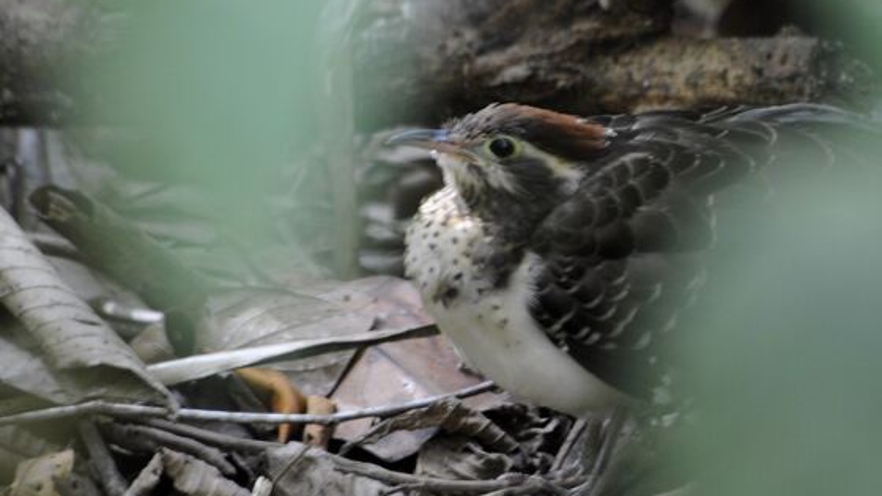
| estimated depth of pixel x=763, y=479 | 311 millimetres. |
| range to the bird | 640 millimetres. |
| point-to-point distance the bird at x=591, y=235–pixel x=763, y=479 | 332 millimetres. |
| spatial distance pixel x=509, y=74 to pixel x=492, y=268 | 172 millimetres. |
